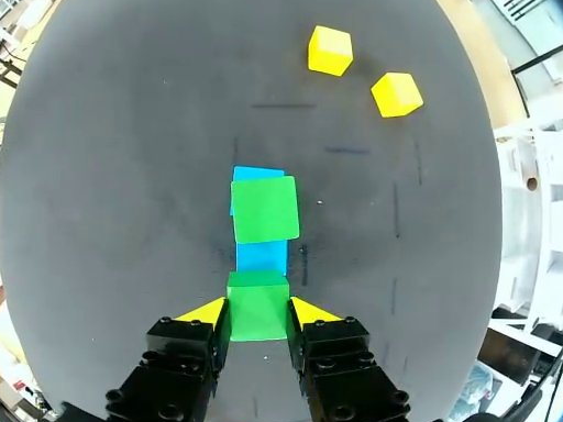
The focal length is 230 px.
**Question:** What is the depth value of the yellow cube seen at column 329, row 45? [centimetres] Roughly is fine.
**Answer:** About 14 cm from the camera.

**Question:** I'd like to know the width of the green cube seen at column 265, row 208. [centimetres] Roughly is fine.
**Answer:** Around 3 cm, I'd say.

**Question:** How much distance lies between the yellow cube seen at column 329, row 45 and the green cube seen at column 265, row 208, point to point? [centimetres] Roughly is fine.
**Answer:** 14 cm

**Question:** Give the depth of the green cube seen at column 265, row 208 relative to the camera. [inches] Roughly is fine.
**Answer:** The camera is 4 in from the green cube seen at column 265, row 208.

